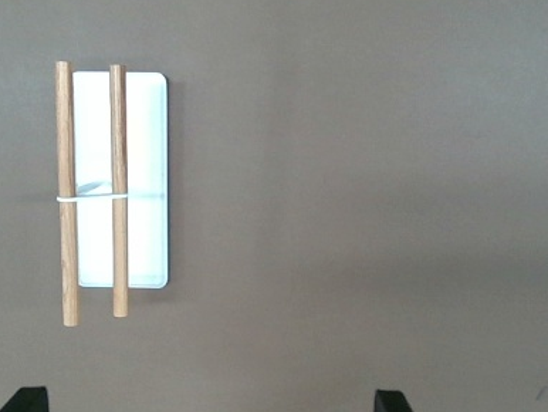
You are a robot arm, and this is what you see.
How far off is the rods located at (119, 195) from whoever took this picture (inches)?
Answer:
20.7
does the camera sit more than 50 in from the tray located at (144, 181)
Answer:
No
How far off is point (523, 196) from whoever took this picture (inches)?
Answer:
25.1
